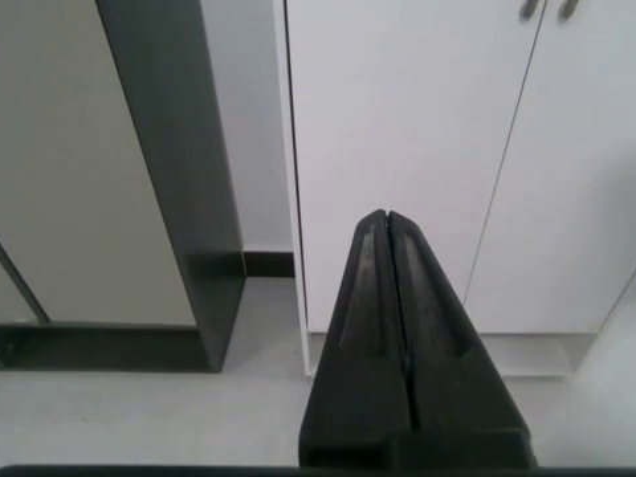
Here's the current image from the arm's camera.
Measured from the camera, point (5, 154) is 577 millimeters away.
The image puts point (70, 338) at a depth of 890 millimeters.
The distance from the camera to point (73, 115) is 537 millimeters.
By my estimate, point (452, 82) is 492 millimeters from the camera.
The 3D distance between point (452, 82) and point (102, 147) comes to 434 millimeters.
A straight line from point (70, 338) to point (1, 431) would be 184 millimeters long.
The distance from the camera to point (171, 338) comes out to 850 millimeters.
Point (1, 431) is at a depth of 807 millimeters.
